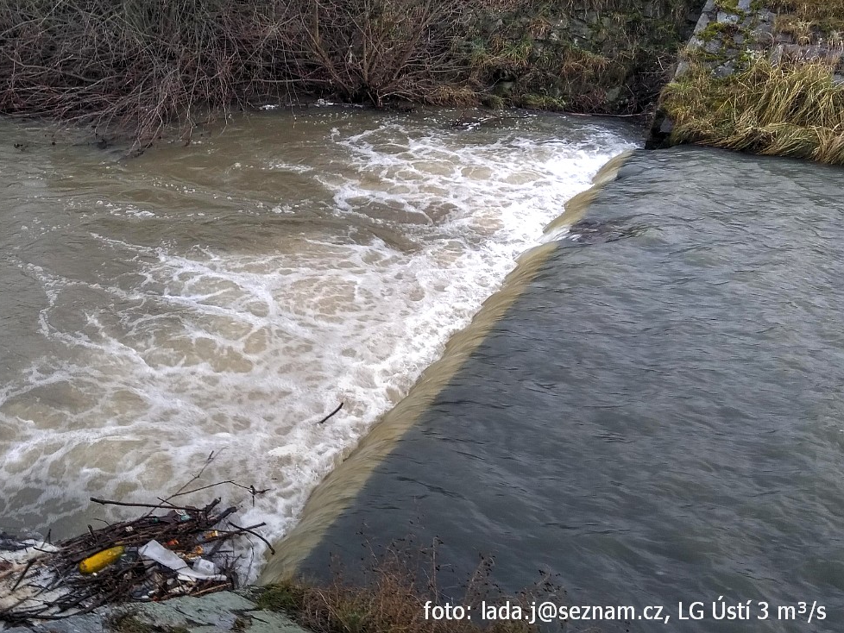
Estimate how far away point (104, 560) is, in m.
3.998
